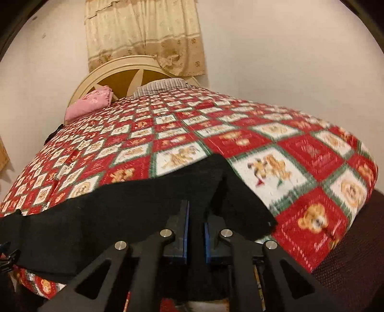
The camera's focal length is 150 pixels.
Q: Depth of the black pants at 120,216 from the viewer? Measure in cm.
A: Roughly 13.5 centimeters.
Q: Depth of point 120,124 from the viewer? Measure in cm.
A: Roughly 62.5 centimeters.
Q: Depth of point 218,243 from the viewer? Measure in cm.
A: Roughly 7.1 centimeters.
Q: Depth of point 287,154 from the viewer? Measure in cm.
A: Roughly 17.9 centimeters.
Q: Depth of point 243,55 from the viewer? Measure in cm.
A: Roughly 146.2 centimeters.
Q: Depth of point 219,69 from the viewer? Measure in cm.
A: Roughly 173.8 centimeters.
